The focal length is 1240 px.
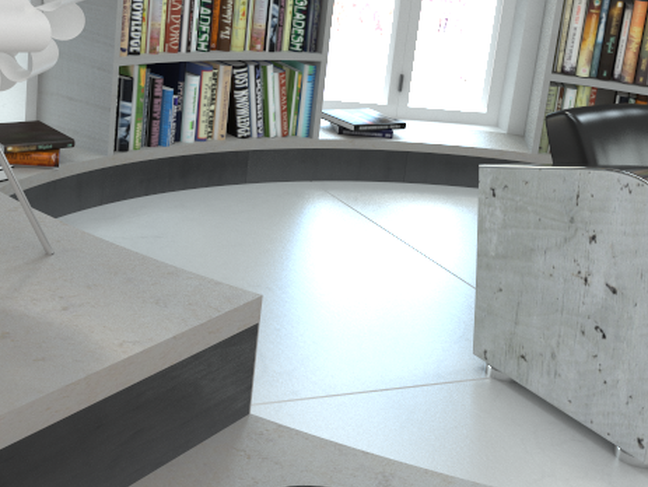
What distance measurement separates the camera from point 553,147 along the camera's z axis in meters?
3.21

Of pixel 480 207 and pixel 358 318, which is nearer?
pixel 480 207

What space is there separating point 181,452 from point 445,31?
31430 millimetres

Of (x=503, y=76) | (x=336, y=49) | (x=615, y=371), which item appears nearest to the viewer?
(x=615, y=371)

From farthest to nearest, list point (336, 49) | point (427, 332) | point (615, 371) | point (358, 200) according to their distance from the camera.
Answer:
point (336, 49) → point (358, 200) → point (427, 332) → point (615, 371)

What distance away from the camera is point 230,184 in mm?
4735

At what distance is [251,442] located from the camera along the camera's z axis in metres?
1.63

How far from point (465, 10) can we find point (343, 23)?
3.31m

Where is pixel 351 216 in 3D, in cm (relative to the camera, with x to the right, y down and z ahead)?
(10, -10, 453)

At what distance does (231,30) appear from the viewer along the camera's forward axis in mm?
4550

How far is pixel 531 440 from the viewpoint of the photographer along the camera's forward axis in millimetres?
2915

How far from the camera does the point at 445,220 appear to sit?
15.1 feet

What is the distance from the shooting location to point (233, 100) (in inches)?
185

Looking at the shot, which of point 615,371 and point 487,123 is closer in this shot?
point 615,371

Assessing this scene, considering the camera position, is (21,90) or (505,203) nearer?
(505,203)

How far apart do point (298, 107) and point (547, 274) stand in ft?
6.74

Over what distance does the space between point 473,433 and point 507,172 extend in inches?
26.3

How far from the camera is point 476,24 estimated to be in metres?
32.4

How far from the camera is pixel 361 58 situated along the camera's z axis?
31910mm

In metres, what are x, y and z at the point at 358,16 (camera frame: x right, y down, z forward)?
(0.90, -5.80, 31.58)

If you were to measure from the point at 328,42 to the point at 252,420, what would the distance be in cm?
324

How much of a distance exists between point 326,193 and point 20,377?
3.47m

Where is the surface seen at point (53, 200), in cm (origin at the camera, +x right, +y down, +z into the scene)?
(-87, -14, 408)
